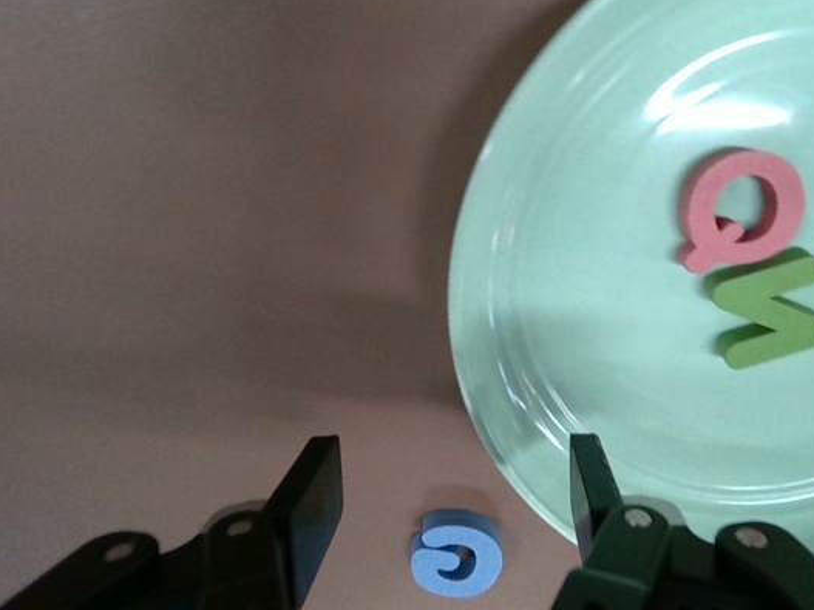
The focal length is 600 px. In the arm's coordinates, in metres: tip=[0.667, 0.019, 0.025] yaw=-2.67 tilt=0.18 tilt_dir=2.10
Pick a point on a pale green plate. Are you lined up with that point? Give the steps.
Pale green plate: at (613, 380)
Going straight down, the gripper lands at: (457, 409)
Error right in the image: about 0.047 m
Error up in the image: about 0.012 m
Image right, in the arm's axes = (cos(yaw), sin(yaw)) = (cos(-2.67), sin(-2.67)) = (-0.891, -0.454)
Image up, in the arm's axes = (-sin(yaw), cos(yaw)) = (0.454, -0.891)
Move = error right * image right + error up * image up = 0.047 * (-0.891, -0.454) + 0.012 * (0.454, -0.891) = (-0.036, -0.032) m
Target = tip + move = (0.667, 0.019) + (-0.036, -0.032) = (0.631, -0.013) m
Distance to move = sqrt((-0.036)^2 + (-0.032)^2) = 0.048 m
Lined up (within 0.02 m)? 0.048 >= 0.02, so no
